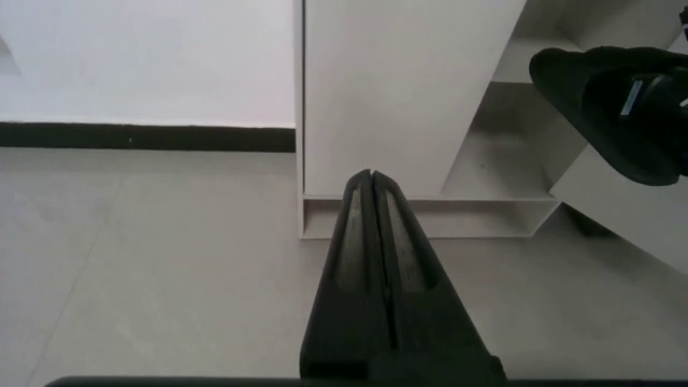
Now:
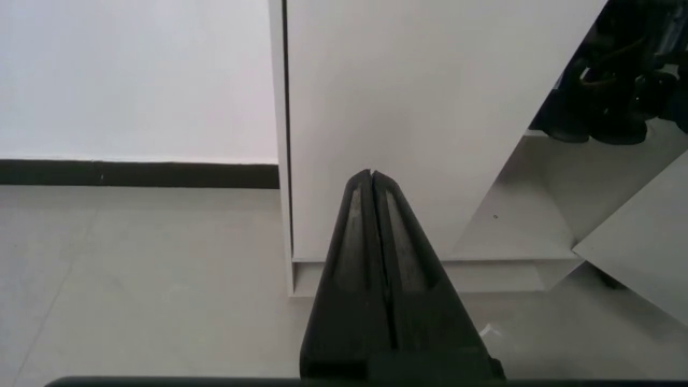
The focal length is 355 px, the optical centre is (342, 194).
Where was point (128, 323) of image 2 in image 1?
[161, 260]
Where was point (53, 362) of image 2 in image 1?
[99, 290]
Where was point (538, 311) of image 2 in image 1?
[520, 253]
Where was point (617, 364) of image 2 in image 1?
[589, 296]
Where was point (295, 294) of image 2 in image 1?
[305, 235]
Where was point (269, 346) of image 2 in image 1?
[284, 279]
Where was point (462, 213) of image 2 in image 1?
[449, 149]
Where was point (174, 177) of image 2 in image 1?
[196, 140]
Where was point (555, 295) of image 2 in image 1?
[536, 240]
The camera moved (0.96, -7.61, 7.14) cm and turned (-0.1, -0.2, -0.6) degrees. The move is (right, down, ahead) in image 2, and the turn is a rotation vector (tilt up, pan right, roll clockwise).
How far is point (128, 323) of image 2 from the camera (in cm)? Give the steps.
Same point in image 1: (161, 260)
Lens distortion: small
With the camera's turn undone = (161, 260) rotated by (0.1, 0.2, 0.6) degrees = (162, 257)
Parallax in y = 257 − 323 = -66 px
Pixels from centre = 257 − 194 = 63 px
Depth = (focal length × move down − pixels from centre × move ahead) ÷ parallax = (355 × (-7.61) − 63 × 7.14) ÷ (-66) = (-2701.55 − 449.82) ÷ (-66) = -3151.37 ÷ (-66) = 47.7 cm
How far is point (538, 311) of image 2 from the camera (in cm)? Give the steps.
Same point in image 1: (520, 253)
Lens distortion: small
With the camera's turn undone = (520, 253) rotated by (0.1, 0.2, 0.6) degrees = (521, 254)
Parallax in y = 254 − 311 = -57 px
Pixels from centre = 254 − 194 = 60 px
Depth = (focal length × move down − pixels from centre × move ahead) ÷ parallax = (355 × (-7.61) − 60 × 7.14) ÷ (-57) = (-2701.55 − 428.4) ÷ (-57) = -3129.95 ÷ (-57) = 54.9 cm
